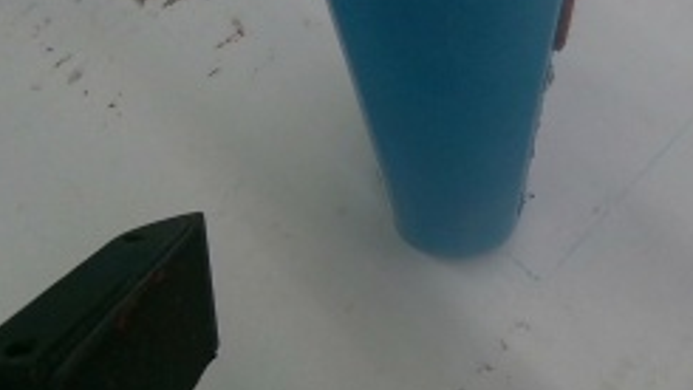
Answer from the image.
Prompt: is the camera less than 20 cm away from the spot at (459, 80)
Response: yes

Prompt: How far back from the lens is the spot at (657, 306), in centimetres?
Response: 18.8 cm

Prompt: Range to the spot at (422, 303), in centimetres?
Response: 20.3 cm

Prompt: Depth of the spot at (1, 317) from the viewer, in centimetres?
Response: 23.0 cm

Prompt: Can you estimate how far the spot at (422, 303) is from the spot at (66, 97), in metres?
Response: 0.166 m

